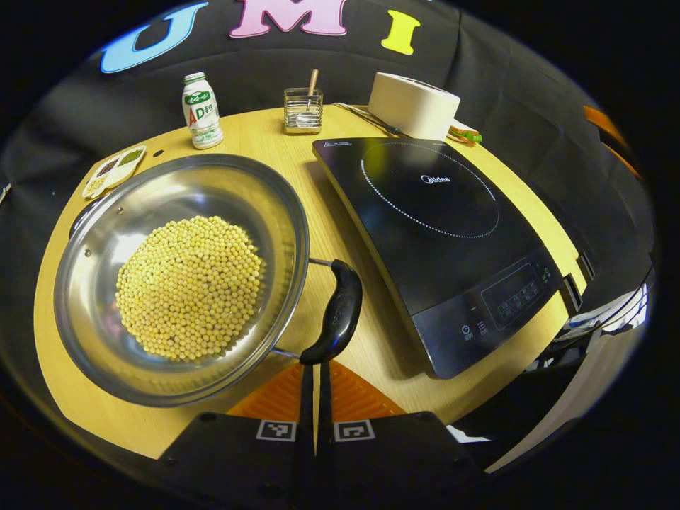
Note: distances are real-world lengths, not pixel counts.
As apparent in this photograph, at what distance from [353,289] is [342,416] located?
0.081m

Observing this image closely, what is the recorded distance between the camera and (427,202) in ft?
0.782

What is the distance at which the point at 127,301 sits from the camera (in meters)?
0.159

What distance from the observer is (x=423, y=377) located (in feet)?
0.581

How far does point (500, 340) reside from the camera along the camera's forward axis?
15.7cm

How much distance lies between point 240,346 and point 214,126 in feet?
1.425

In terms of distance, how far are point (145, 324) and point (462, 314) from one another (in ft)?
0.991

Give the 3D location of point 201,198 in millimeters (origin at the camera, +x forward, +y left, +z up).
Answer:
(227, 163, 79)

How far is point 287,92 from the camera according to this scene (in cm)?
35.7

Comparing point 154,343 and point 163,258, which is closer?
point 154,343

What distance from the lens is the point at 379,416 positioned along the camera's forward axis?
0.071 meters

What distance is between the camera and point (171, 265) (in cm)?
19.5

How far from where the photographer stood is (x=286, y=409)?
75 mm

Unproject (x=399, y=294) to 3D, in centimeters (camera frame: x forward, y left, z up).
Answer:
(17.5, -4.8, -3.5)

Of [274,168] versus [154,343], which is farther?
[274,168]

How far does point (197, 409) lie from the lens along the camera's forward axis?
12.7 cm

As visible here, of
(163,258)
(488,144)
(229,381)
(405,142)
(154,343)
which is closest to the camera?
(229,381)

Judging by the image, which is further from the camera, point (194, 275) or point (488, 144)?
point (488, 144)

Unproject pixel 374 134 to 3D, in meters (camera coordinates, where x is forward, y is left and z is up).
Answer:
(0.425, -0.081, 0.294)

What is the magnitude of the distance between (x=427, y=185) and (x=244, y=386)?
0.315m

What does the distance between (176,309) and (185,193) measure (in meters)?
0.156

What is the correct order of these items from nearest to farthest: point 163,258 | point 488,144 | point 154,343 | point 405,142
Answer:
point 154,343 < point 163,258 < point 405,142 < point 488,144

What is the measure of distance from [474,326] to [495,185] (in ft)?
0.897
